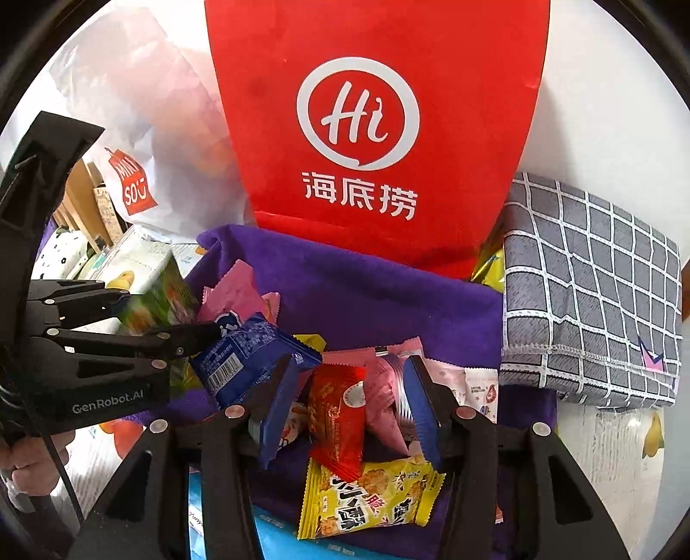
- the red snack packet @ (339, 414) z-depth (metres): 0.13
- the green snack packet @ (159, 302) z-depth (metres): 0.13
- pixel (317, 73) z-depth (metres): 0.12
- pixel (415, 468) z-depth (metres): 0.12
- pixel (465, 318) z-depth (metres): 0.21
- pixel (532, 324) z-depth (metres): 0.16
